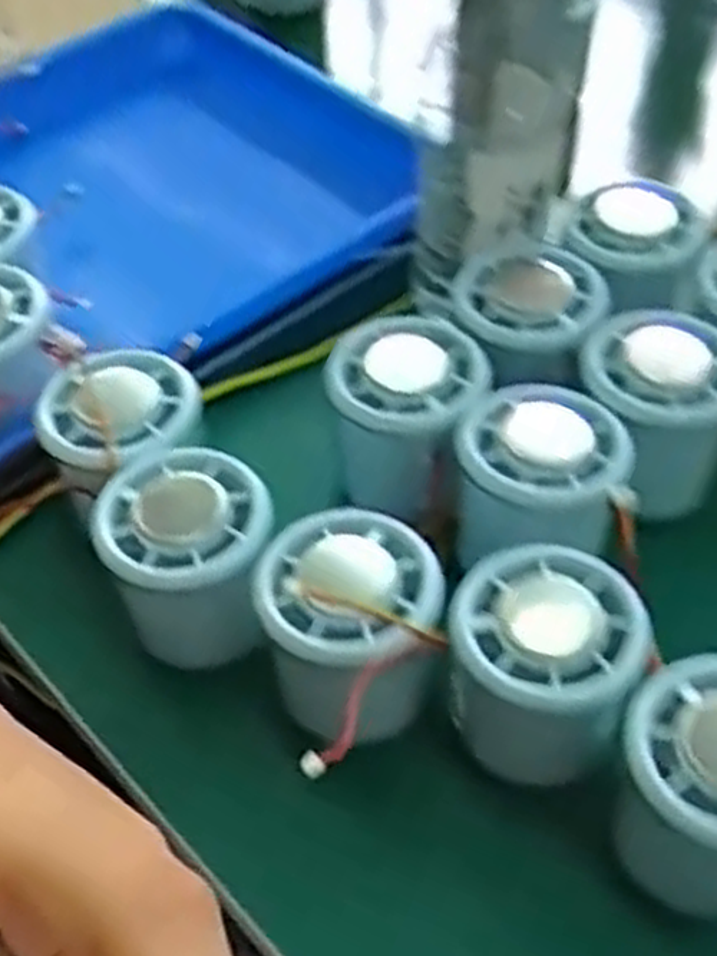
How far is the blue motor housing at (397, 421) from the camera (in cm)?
41.5
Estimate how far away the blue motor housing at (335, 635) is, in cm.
35.9
